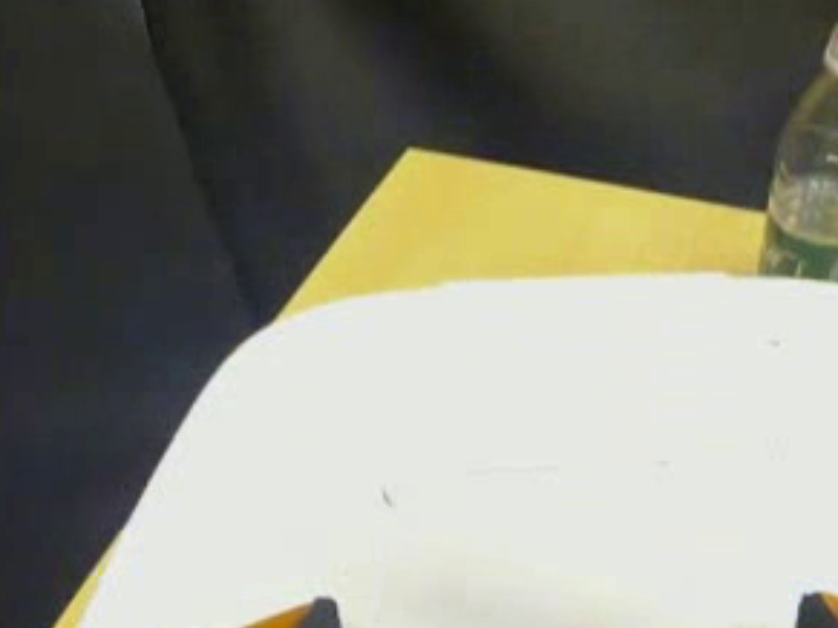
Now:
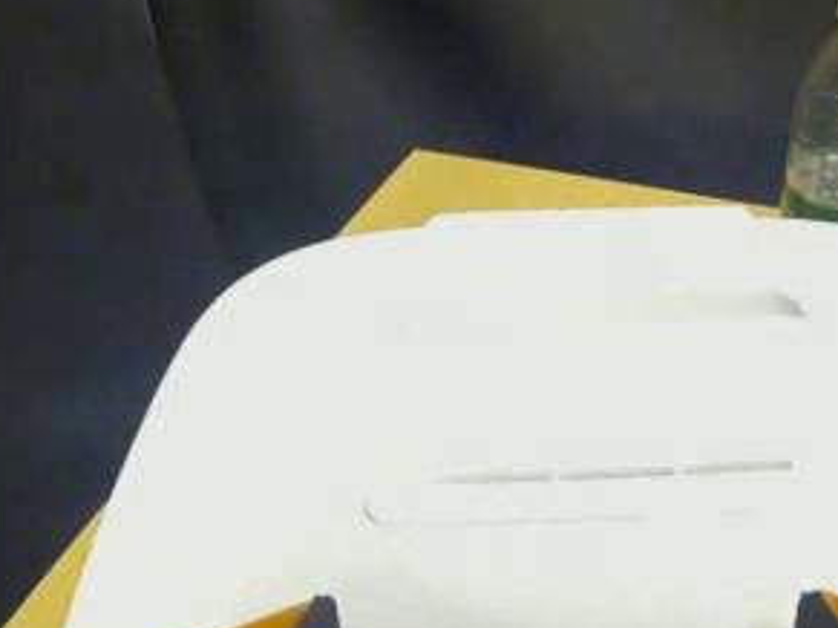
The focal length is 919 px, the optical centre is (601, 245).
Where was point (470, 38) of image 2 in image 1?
[462, 41]
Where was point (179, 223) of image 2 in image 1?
[180, 222]
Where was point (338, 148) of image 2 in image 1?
[333, 148]
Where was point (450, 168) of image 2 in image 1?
[444, 168]
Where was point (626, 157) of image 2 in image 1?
[614, 157]
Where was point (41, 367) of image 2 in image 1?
[45, 361]
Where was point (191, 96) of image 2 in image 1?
[184, 92]
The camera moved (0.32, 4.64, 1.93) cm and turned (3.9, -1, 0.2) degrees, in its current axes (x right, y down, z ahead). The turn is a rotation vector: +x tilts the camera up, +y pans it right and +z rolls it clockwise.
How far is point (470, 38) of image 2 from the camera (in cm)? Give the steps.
Match in image 1: (462, 41)
Lens distortion: too large to triangulate
Depth by eye ≈ 65.7 cm
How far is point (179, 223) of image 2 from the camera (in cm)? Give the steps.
Match in image 1: (180, 222)
Lens distortion: too large to triangulate
Depth by eye ≈ 75.4 cm
